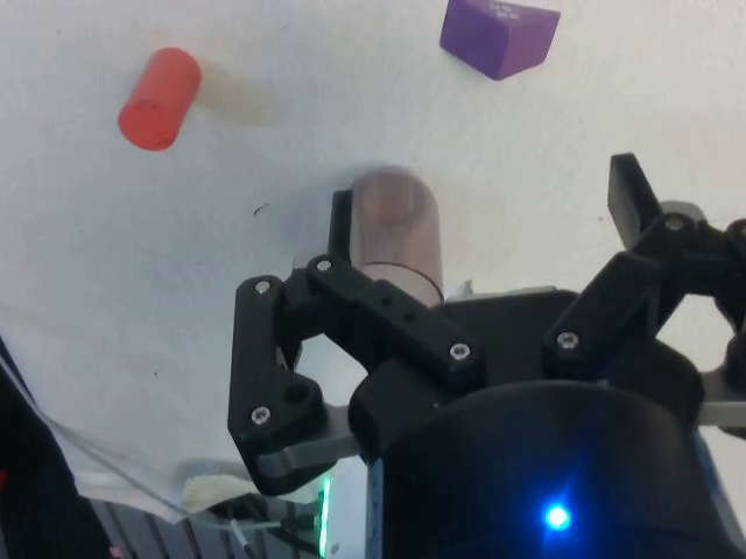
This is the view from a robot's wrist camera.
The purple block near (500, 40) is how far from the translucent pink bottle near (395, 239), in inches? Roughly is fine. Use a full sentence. A straight line from the translucent pink bottle near (395, 239) to the purple block near (500, 40) would be 4 inches long.
